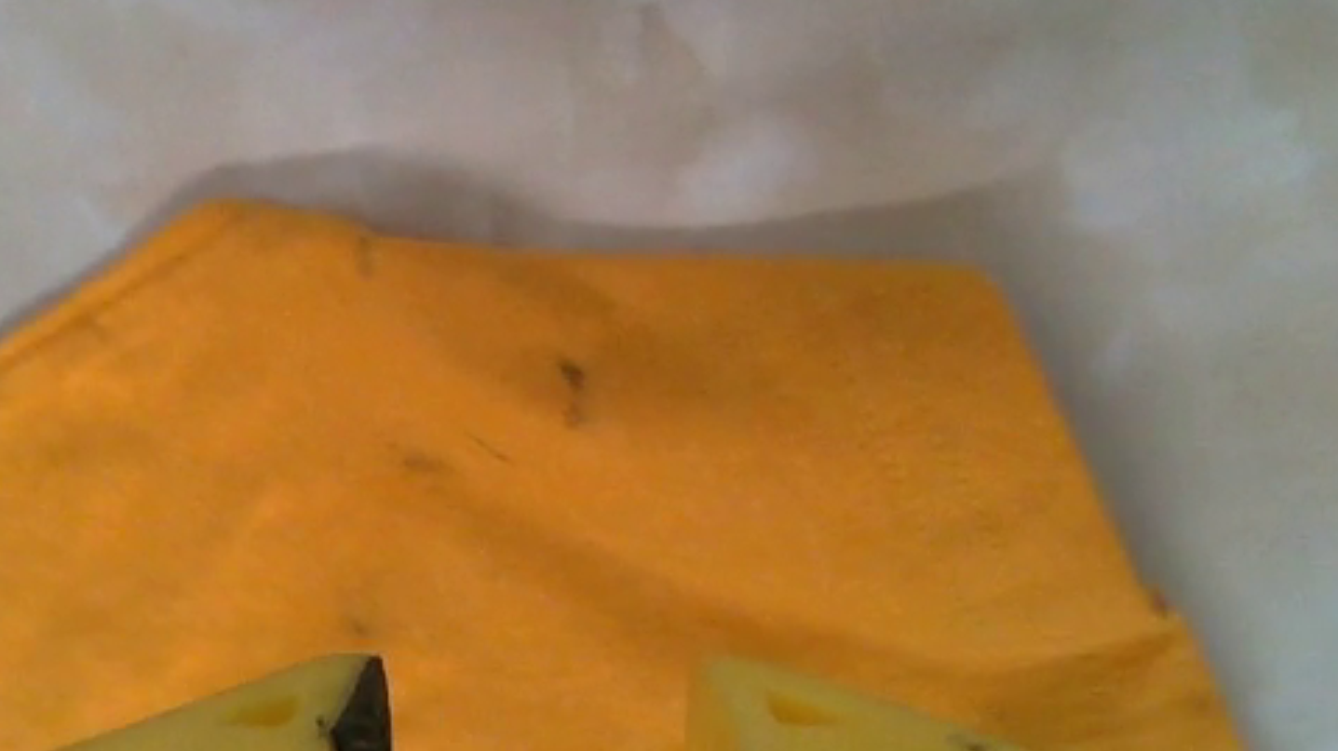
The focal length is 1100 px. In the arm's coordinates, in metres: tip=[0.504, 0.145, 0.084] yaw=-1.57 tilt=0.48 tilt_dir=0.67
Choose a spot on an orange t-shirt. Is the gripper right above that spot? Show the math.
Orange t-shirt: pixel (557, 506)
Where the gripper would land: (678, 497)
Error right in the image ≈ -0.018 m
Error up in the image ≈ -0.002 m
Image right, in the arm's axes = (cos(yaw), sin(yaw)) = (cos(-1.57), sin(-1.57)) = (0.001, -1.000)
Image up, in the arm's axes = (-sin(yaw), cos(yaw)) = (1.000, 0.001)
Move = error right × image right + error up × image up = -0.018 × (0.001, -1.000) + (-0.002) × (1.000, 0.001) = (-0.002, 0.018) m
New position = tip + move = (0.504, 0.145) + (-0.002, 0.018) = (0.502, 0.163) m
Distance to move = √((-0.002)² + 0.018²) = 0.018 m
Lined up (within 0.02 m)? 0.018 < 0.02, so yes
